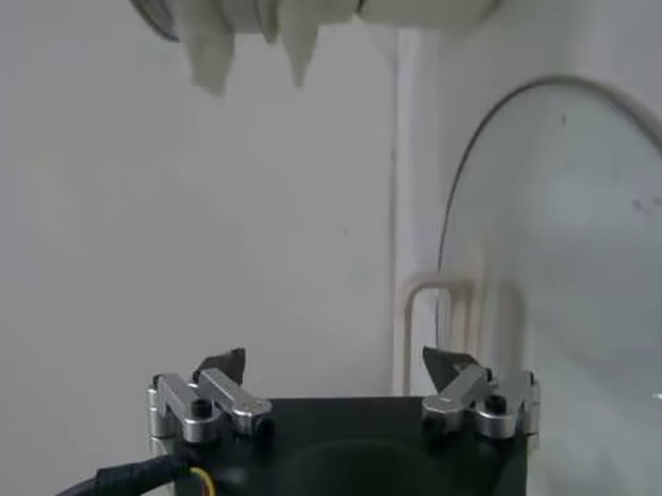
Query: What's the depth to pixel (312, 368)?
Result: Estimated at 65.1 cm.
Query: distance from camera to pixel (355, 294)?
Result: About 64.1 cm from the camera.
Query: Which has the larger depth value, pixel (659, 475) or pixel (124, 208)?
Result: Pixel (124, 208) is the more distant one.
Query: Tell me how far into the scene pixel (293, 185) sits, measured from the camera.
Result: I'd say 61.8 cm.
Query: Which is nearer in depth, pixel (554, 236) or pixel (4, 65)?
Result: Going with pixel (554, 236).
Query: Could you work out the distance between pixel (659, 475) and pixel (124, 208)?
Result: approx 62.0 cm
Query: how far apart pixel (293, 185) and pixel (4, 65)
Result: ~41.7 cm
